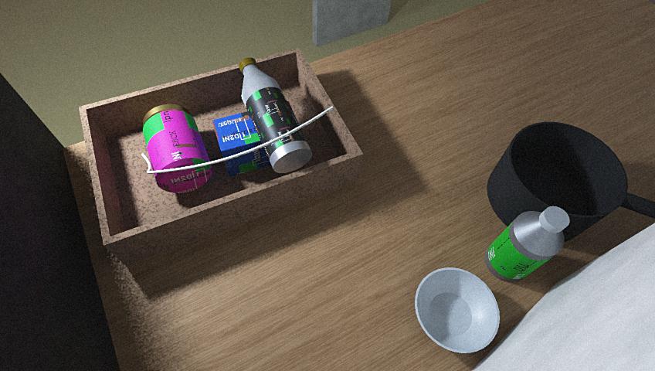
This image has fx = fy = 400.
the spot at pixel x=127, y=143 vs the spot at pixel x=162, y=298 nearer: the spot at pixel x=162, y=298
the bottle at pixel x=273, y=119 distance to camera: 59.9 centimeters
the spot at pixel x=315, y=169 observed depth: 59.9 centimeters
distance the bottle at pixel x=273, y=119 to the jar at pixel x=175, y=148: 15.0 centimeters
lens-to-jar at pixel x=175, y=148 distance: 59.5 centimeters
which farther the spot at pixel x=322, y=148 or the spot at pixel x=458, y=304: the spot at pixel x=322, y=148
